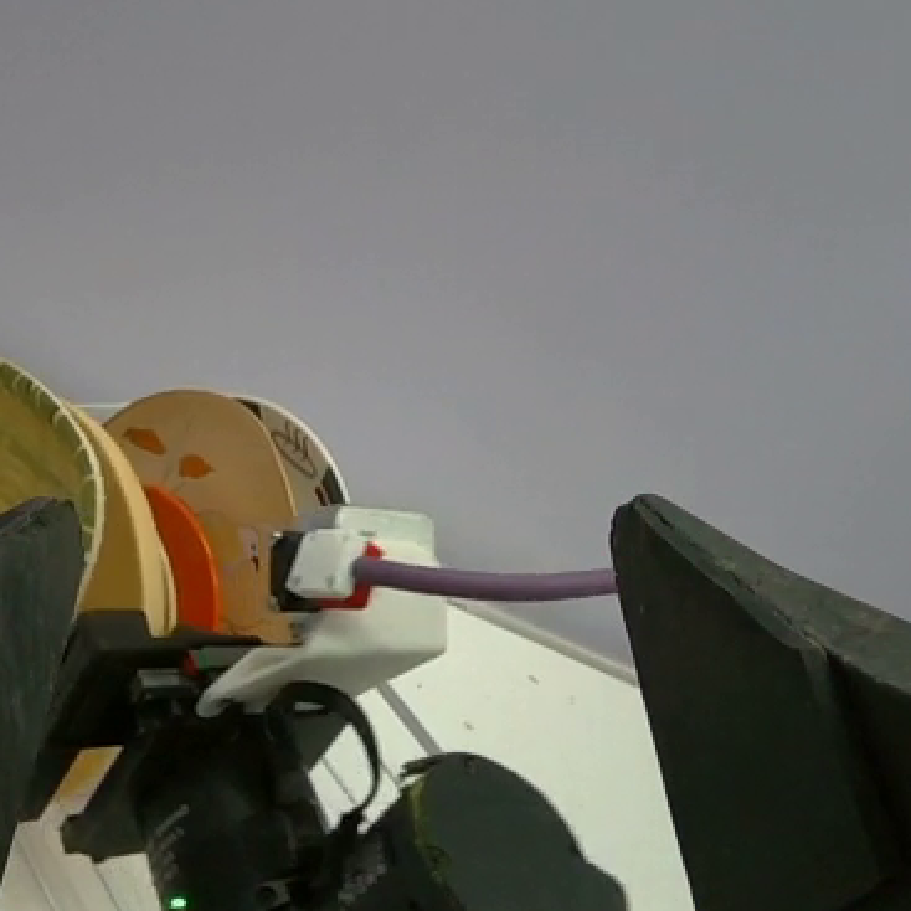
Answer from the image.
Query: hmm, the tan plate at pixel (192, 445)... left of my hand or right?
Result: left
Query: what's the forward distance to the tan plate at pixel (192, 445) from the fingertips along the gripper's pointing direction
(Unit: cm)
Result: 25.7
